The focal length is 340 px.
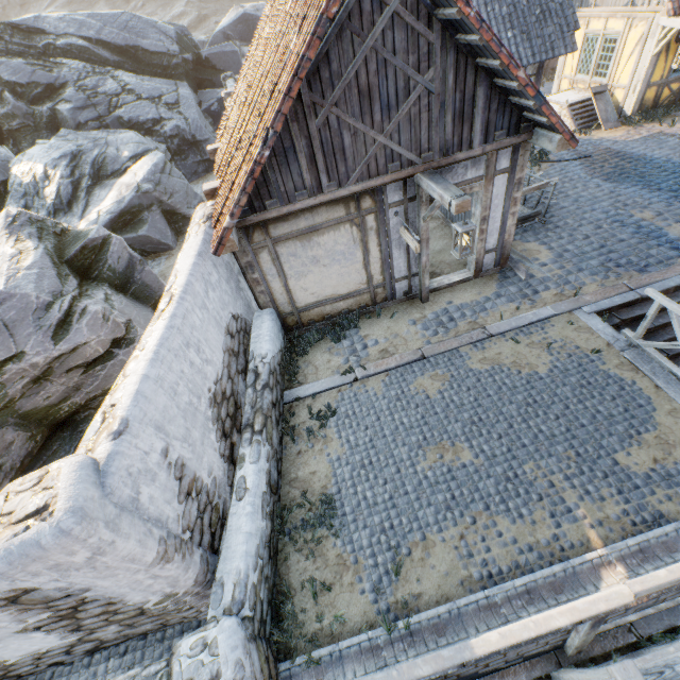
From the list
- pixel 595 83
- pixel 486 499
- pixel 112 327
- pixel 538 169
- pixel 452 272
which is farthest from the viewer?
pixel 595 83

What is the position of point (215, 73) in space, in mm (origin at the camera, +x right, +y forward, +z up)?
(-7424, 20219, 15827)

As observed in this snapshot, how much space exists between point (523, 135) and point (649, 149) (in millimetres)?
8825

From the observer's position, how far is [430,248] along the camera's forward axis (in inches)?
373

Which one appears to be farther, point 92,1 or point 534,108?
point 92,1

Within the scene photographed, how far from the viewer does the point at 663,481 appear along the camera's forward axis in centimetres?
467

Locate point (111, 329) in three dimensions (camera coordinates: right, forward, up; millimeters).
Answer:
(-4501, 6684, 198)

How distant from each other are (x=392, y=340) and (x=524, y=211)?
5.83m

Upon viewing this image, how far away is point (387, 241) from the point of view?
6.95 metres

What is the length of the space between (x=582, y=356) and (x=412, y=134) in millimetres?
4940

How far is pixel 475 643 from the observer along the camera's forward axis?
309cm

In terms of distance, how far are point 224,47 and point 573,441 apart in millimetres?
26312

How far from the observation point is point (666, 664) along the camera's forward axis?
3.73 meters

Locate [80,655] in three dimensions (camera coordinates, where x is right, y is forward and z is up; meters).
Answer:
(-3.41, 4.46, -4.13)

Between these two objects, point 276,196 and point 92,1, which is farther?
point 92,1

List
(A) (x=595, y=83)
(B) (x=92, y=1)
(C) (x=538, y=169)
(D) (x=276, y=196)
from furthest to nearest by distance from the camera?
(B) (x=92, y=1) → (A) (x=595, y=83) → (C) (x=538, y=169) → (D) (x=276, y=196)

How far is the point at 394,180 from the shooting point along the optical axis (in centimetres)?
584

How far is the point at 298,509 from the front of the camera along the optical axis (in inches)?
210

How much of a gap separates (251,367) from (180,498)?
113 inches

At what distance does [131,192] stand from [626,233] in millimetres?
14753

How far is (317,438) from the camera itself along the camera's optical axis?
612 cm

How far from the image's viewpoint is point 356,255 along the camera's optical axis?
704 cm
